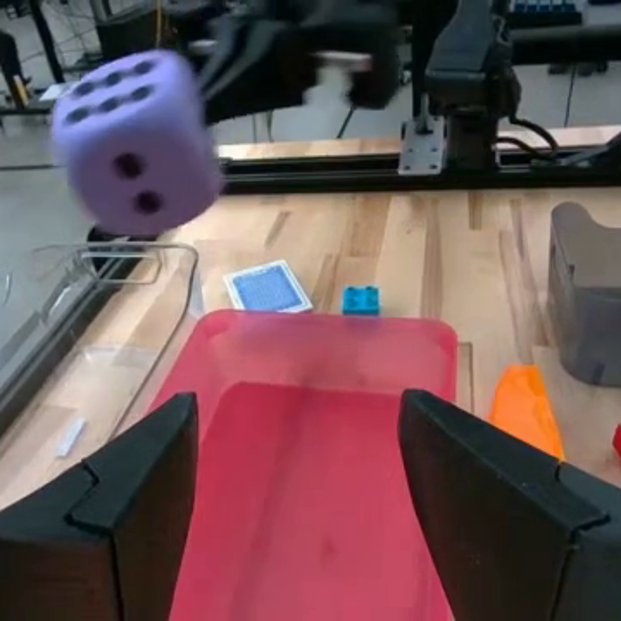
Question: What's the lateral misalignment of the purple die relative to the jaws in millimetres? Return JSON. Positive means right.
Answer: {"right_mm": -72}

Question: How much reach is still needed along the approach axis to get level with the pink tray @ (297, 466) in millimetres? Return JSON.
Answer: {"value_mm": 228}

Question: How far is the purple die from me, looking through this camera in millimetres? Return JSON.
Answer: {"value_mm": 298}

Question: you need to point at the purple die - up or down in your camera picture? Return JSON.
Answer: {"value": "up"}

